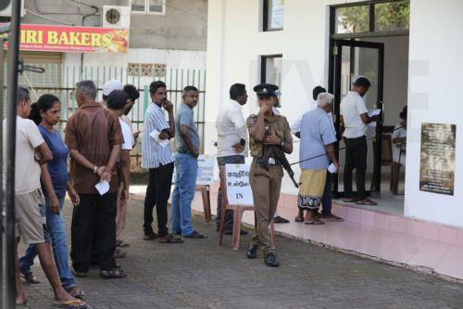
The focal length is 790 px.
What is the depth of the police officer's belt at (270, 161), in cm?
861.7
